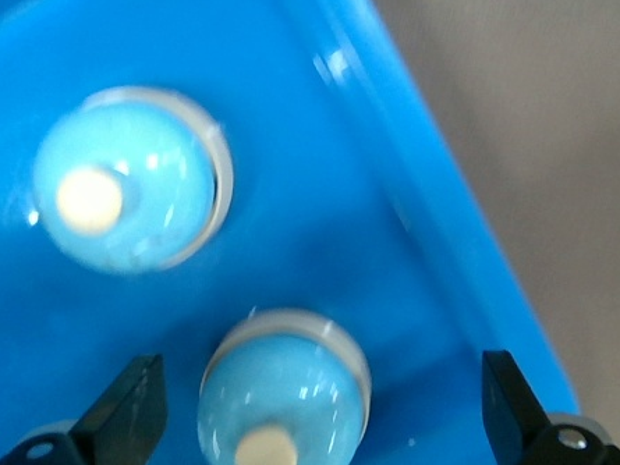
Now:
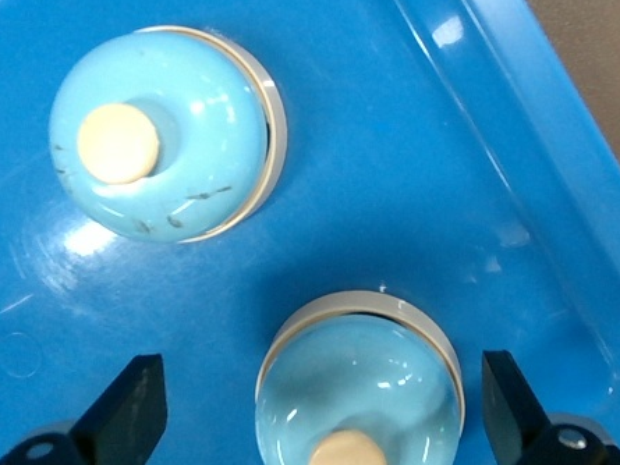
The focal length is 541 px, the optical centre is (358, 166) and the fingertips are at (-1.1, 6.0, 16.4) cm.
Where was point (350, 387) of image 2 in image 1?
[273, 392]
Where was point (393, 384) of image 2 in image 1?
[308, 389]
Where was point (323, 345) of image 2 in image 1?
[255, 358]
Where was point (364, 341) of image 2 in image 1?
[287, 355]
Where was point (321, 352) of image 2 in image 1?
[252, 363]
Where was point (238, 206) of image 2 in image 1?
[189, 244]
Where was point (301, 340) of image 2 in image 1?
[238, 351]
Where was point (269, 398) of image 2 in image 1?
[209, 399]
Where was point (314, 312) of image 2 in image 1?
[250, 328]
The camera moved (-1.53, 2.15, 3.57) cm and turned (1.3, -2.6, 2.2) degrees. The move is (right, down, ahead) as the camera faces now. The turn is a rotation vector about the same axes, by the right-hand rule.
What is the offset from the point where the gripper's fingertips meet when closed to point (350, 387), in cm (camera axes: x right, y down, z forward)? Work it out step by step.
Match in image 1: (273, 392)
Lens distortion: small
With the camera's turn undone = (273, 392) rotated by (-1.3, 2.6, -2.2) degrees = (306, 408)
Parallax in x = 306 - 350 = -44 px
Pixels from centre = 306 - 358 = -52 px
Depth = (focal length · move right - pixels from centre · move ahead) / parallax = (541 · (-1.53) - (-52) · 3.57) / (-44) = (-827.73 - (-185.64)) / (-44) = -642.09 / (-44) = 14.6 cm
Right of the camera = (x - centre x) · depth / focal length = (350 - 358) · 14.6 / 541 = -0.2 cm
Down from the camera = (y - centre y) · depth / focal length = (387 - 166) · 14.6 / 541 = 6.0 cm
Offset = (right, down, depth) - fingertips = (-0.2, 6.0, 14.6) - (-1.1, 6.0, 16.4) = (0.9, 0.0, -1.8) cm
Is that point where the fingertips would close? yes
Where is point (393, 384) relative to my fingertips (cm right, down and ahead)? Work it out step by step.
Match in image 1: (308, 389)
Lens distortion: small
With the camera's turn undone = (308, 389) rotated by (-1.3, 2.6, -2.2) degrees = (341, 404)
Parallax in x = 341 - 393 = -52 px
Pixels from centre = 341 - 358 = -17 px
Depth = (focal length · move right - pixels from centre · move ahead) / parallax = (541 · (-1.53) - (-17) · 3.57) / (-52) = (-827.73 - (-60.69)) / (-52) = -767.04 / (-52) = 14.8 cm
Right of the camera = (x - centre x) · depth / focal length = (393 - 358) · 14.8 / 541 = 1.0 cm
Down from the camera = (y - centre y) · depth / focal length = (384 - 166) · 14.8 / 541 = 6.0 cm
Offset = (right, down, depth) - fingertips = (1.0, 6.0, 14.8) - (-1.1, 6.0, 16.4) = (2.1, 0.0, -1.6) cm
Is that point where the fingertips would close? maybe
